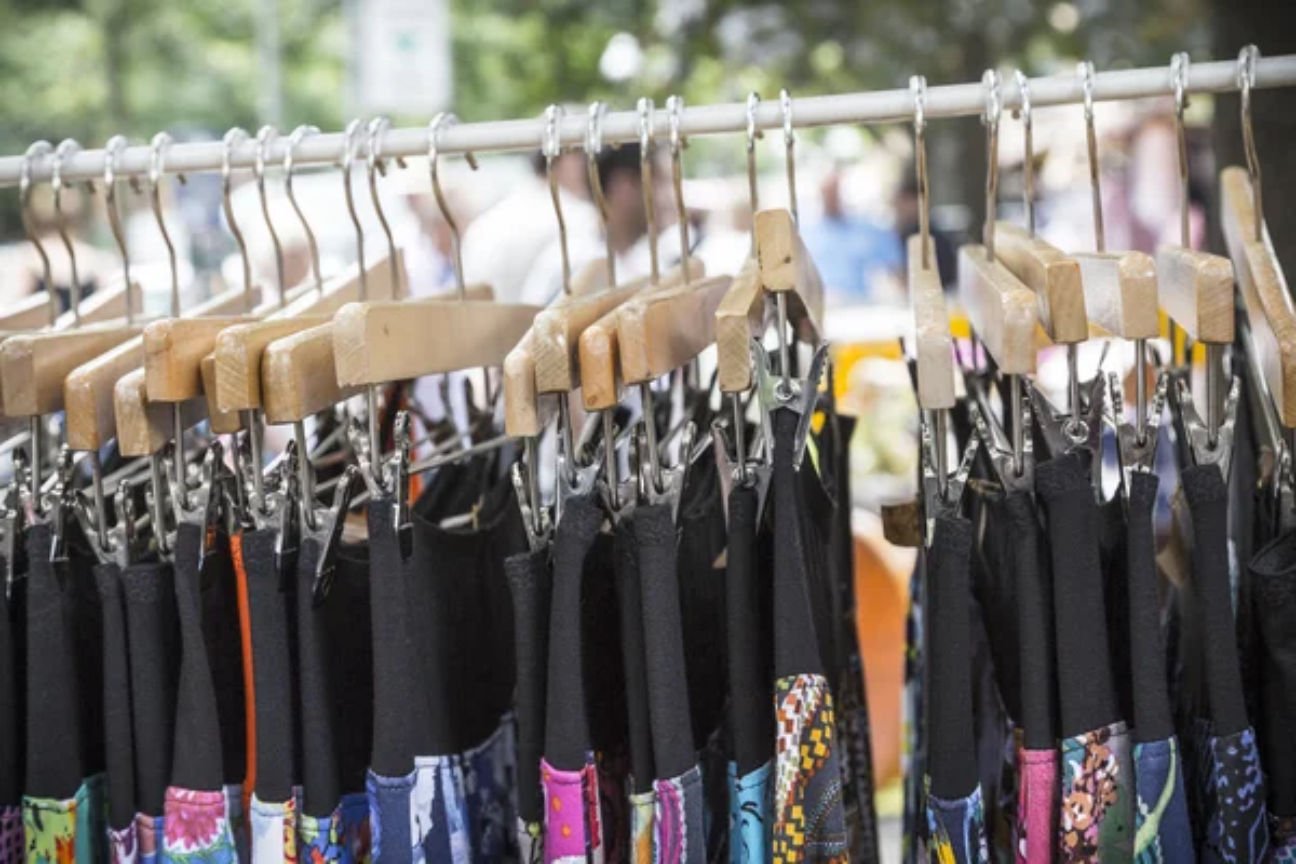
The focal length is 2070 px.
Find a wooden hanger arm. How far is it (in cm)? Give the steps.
Position in the image: (1262, 292)
Edge pixels: (1230, 167), (1294, 426)
Apparent size = √((1294 - 1230)² + (426 - 167)²) = 267 px
Physical size ≈ 10.9 cm
Distance = focal length · physical size / apparent size = 2070 · 10.9 / 267 = 84.5 cm
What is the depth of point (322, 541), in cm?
83.2
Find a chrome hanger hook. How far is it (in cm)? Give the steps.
Position in the image: (1249, 130)
Edge pixels: (1245, 48), (1258, 240)
Apparent size = √((1258 - 1245)² + (240 - 48)²) = 192 px
Physical size ≈ 8.1 cm
Distance = focal length · physical size / apparent size = 2070 · 8.1 / 192 = 87.3 cm
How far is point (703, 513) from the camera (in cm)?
88.3
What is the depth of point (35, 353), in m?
0.854
